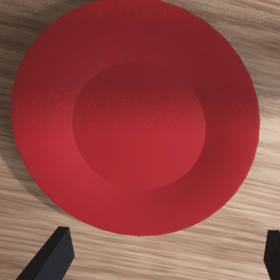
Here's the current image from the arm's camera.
Operator: Quick sanity check: the spot at pixel (211, 31) more than 40 centimetres out from the camera? Yes or no?
Robot: no
Operator: depth from camera for the plate at (135, 117)
Roughly is fine. Say it as you would aloud.
Robot: twenty-four centimetres
Operator: Can you tell how far the spot at pixel (118, 132) is from the camera? Roughly is fine. Say it as you would aloud.
Robot: twenty-five centimetres
Operator: Estimate depth: the spot at pixel (246, 36). Roughly is fine. Say it as you would aloud.
Robot: twenty-one centimetres
Operator: Which of the spot at pixel (204, 33) and the spot at pixel (269, 189) is at the front, depth-wise?
Robot: the spot at pixel (204, 33)
Operator: What distance separates the spot at pixel (261, 67) from the camera? Roughly is fine. Say it as you would aloud.
Robot: twenty-one centimetres
Operator: depth of the spot at pixel (261, 118)
Roughly is fine. Say it as you would aloud.
Robot: twenty-three centimetres
